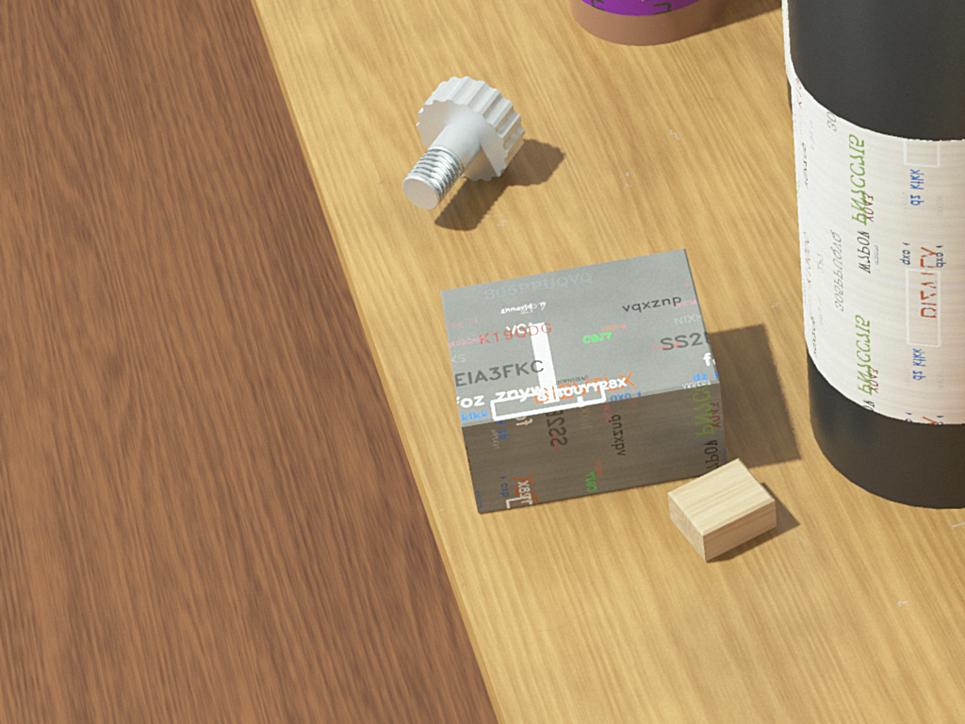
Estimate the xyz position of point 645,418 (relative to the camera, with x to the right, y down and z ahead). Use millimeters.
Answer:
(52, 18, 834)

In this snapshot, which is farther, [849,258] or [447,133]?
[447,133]

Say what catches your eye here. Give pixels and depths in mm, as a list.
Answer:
- box [584,381]: 833 mm

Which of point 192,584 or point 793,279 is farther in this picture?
point 192,584

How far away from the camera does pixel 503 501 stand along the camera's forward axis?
0.854 meters

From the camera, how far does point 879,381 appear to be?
802 mm

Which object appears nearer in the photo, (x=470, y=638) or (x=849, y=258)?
(x=849, y=258)

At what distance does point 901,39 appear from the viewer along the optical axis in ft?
2.304

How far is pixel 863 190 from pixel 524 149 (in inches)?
9.99

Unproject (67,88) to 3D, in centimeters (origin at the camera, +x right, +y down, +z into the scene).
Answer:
(-37.7, -24.9, 237.2)

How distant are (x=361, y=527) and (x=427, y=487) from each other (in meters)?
1.088

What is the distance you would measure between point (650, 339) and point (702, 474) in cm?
4.9

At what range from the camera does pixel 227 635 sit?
1.895 metres

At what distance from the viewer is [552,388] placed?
83.3 centimetres

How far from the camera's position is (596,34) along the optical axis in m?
1.023

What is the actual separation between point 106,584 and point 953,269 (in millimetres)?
1272

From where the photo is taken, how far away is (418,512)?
6.415 feet

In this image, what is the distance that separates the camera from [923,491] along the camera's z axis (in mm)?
830
